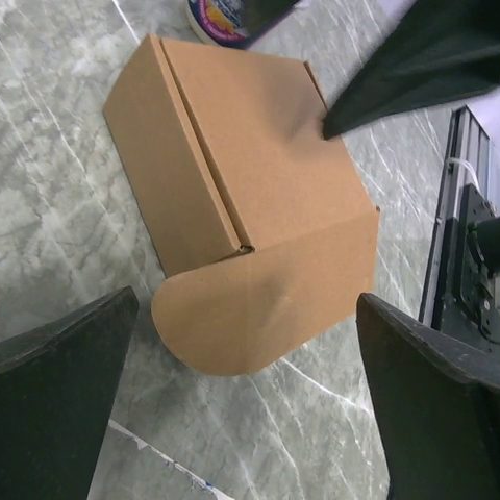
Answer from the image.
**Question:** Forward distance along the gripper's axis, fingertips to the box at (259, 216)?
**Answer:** 4.2 cm

